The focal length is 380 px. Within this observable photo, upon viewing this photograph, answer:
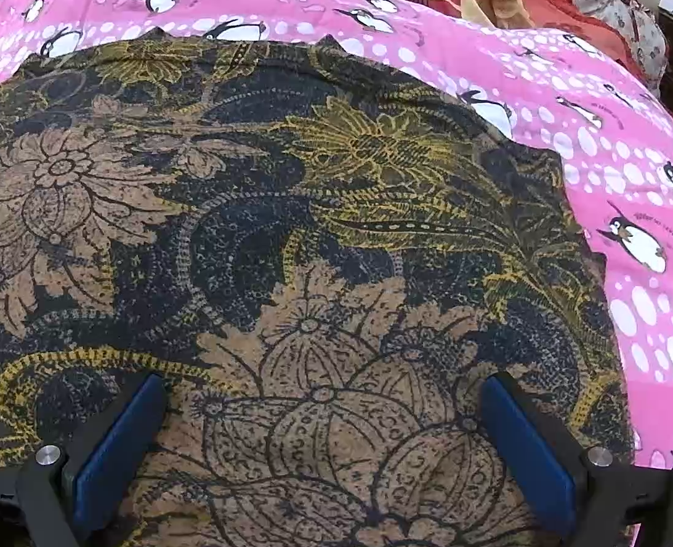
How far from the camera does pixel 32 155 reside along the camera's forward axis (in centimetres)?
14.4

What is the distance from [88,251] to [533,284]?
16.6 centimetres

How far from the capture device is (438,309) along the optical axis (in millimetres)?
117

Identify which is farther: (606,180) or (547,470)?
(606,180)

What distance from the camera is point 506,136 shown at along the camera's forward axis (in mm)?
230

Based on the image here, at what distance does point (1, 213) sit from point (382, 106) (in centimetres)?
20.7

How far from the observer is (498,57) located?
307 millimetres

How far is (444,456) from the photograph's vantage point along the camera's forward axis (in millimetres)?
93

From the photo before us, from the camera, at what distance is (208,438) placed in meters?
0.09

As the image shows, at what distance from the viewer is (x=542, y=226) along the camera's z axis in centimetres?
16.6

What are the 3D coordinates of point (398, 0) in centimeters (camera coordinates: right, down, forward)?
(7.6, -31.9, 35.6)

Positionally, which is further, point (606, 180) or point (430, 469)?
point (606, 180)

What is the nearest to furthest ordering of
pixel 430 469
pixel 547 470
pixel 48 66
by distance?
pixel 547 470, pixel 430 469, pixel 48 66

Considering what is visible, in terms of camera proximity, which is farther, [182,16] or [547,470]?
[182,16]

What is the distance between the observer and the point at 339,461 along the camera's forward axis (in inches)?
3.55

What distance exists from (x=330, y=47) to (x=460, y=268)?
0.18 metres

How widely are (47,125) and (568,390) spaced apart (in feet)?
0.93

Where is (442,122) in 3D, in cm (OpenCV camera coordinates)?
(6.1, -8.6, 19.8)

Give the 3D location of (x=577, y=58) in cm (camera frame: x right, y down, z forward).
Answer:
(29.4, -25.5, 33.2)

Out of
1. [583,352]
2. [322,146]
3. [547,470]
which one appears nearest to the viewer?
[547,470]

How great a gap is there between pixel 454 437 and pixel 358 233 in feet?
0.25

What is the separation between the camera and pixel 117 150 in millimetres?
154

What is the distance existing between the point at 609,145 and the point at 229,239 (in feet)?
0.94
